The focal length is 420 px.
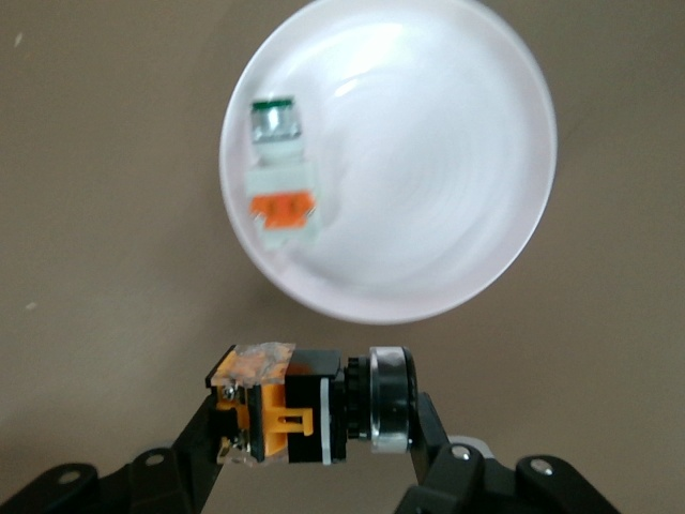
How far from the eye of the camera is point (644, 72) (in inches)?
8.98

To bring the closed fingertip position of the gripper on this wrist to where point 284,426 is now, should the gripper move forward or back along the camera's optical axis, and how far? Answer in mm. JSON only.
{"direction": "back", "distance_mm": 32}

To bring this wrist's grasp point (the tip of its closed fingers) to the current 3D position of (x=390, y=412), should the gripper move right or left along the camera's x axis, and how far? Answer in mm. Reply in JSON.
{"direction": "right", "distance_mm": 25}

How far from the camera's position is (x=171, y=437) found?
0.318 m

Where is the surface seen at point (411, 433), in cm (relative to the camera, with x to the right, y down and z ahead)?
(2.2, 5.7, 13.5)

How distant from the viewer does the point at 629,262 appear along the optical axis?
266 mm

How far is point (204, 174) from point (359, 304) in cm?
12.6

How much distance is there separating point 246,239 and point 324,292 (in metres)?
0.062

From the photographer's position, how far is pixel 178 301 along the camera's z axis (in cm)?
27.9

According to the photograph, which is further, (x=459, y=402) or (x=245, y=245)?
(x=459, y=402)

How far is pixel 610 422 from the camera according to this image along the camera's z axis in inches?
12.14

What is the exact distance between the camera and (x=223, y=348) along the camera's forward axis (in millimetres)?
291

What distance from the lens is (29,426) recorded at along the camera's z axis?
0.317 m

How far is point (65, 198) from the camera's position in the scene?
0.842 ft

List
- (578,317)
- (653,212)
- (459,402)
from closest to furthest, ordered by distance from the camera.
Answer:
(653,212) < (578,317) < (459,402)

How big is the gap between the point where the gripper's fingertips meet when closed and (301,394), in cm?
3.6

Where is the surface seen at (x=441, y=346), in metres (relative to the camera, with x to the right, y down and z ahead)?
(0.067, 0.061, 0.287)

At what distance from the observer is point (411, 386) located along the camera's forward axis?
0.445 feet

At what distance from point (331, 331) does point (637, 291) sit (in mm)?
206

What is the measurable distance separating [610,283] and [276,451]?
0.244 metres

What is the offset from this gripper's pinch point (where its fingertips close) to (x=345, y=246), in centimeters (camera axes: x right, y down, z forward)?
(1.1, -6.7, 9.9)

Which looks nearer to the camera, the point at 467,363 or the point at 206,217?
the point at 206,217

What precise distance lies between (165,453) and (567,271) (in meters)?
0.253

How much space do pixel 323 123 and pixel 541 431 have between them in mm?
273

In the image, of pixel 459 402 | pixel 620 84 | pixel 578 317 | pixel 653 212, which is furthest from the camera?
pixel 459 402

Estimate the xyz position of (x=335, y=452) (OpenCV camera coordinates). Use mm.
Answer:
(-3, 63, 134)
